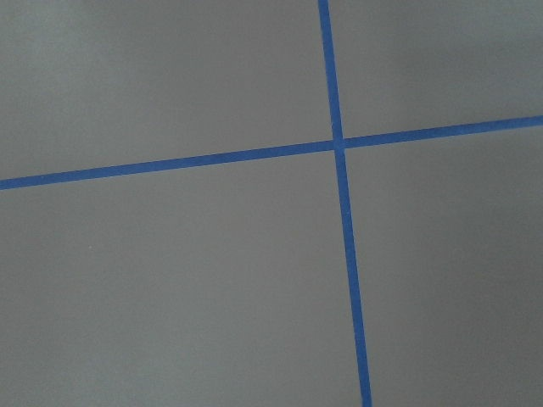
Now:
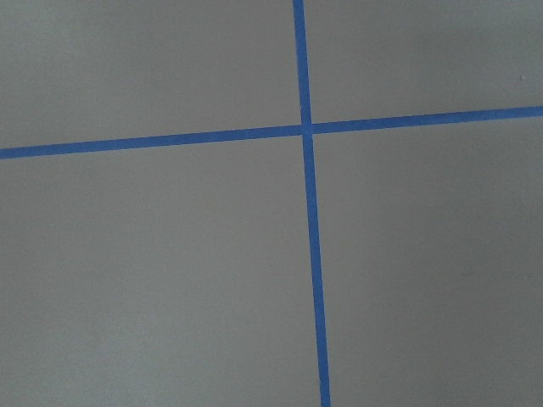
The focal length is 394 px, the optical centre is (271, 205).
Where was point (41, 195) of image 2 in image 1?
[81, 217]
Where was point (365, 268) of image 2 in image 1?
[402, 279]
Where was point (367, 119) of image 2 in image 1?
[397, 133]
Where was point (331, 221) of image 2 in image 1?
[366, 233]
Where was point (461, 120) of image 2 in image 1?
[489, 130]
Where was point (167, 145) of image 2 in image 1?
[203, 164]
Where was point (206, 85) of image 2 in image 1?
[240, 106]
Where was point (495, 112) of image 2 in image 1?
[522, 120]
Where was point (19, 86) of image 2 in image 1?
[61, 113]
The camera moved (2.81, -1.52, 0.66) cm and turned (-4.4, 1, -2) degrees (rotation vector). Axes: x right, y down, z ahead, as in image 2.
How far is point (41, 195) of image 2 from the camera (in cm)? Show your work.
Match in image 1: (81, 217)
Lens distortion: small
Corrected for the turn = (81, 217) rotated by (4.4, -1, 2) degrees = (72, 180)
Parallax in x = 72 - 41 = 31 px
Pixels from centre = 72 - 271 = -199 px
Depth = (focal length * move right - pixels from centre * move ahead) / parallax = (394 * 2.81 - (-199) * 0.66) / 31 = (1107.14 - (-131.34)) / 31 = 1238.48 / 31 = 40.0 cm
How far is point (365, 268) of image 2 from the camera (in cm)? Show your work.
Match in image 1: (402, 279)
Lens distortion: small
Corrected for the turn = (402, 279) rotated by (4.4, -1, 2) degrees = (391, 252)
Parallax in x = 391 - 365 = 26 px
Pixels from centre = 391 - 271 = 120 px
Depth = (focal length * move right - pixels from centre * move ahead) / parallax = (394 * 2.81 - 120 * 0.66) / 26 = (1107.14 - 79.2) / 26 = 1027.94 / 26 = 39.5 cm
